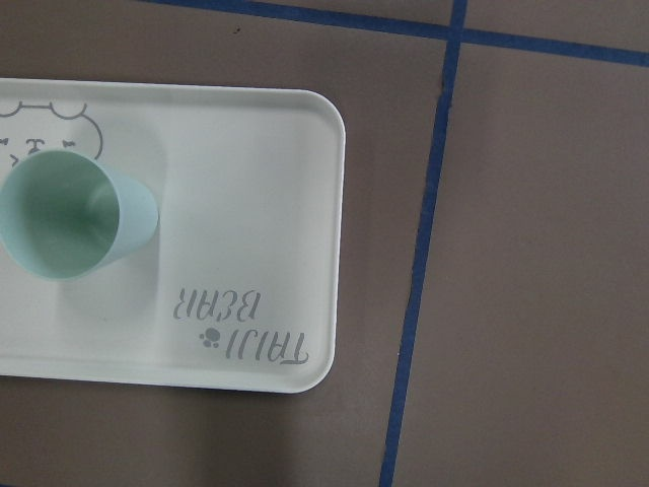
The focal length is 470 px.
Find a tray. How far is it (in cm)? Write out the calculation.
Pixel: (224, 304)
Endpoints: (161, 384), (173, 86)
Size in pixels = sqrt((173 - 161)^2 + (384 - 86)^2) = 298 px
True size ≈ 22.5 cm
Distance = focal length * true size / size in pixels = 470 * 22.5 / 298 = 35.5 cm
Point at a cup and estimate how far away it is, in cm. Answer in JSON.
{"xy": [73, 213], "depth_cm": 33.9}
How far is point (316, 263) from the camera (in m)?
0.35
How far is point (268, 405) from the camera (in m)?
0.36
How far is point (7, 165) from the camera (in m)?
0.35
